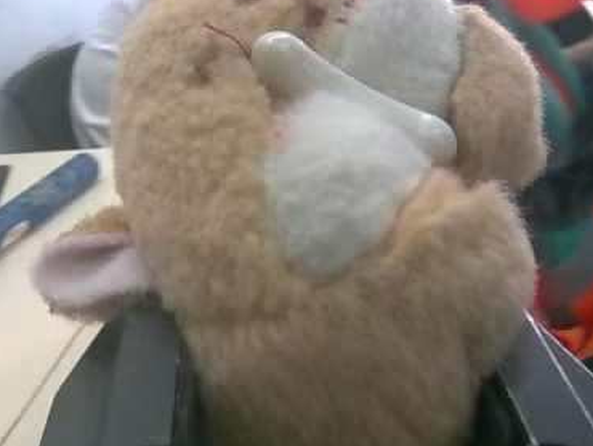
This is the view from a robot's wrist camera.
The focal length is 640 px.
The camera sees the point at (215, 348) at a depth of 0.067 m.
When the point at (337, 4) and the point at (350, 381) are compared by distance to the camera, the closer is the point at (350, 381).
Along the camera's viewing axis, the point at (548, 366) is 0.067 m out.
